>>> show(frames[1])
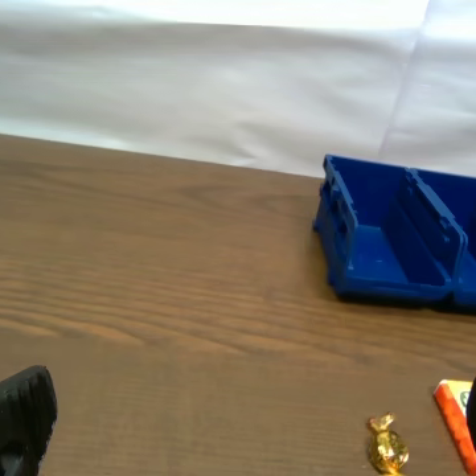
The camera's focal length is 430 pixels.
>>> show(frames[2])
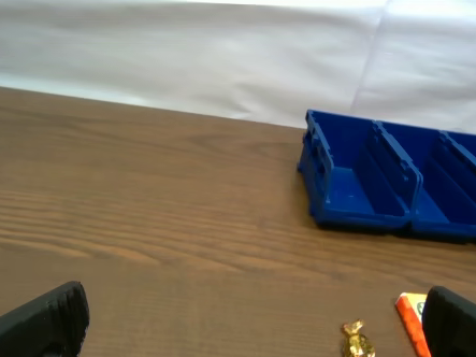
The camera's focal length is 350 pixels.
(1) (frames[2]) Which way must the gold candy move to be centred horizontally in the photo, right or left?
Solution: Left
